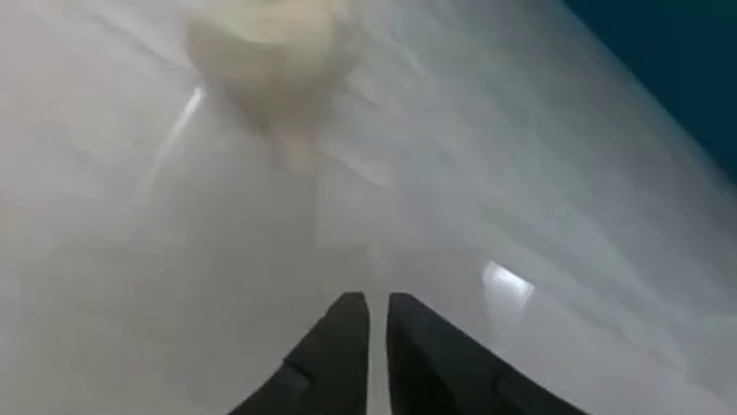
Compute the depth of the surface at x=215, y=227 in camera coordinates. 12.2 cm
Checking: how far is the surface at x=578, y=386 from my camera right now? 14.1 cm
Camera-to-basket at x=715, y=57 range? 11.3 cm
Give me the range from the camera to the whitish-beige garlic-like bulb at x=270, y=33. 12.5 cm
Tell me which of the surface at x=611, y=229 and the surface at x=125, y=239 sits nearer to the lens. the surface at x=125, y=239
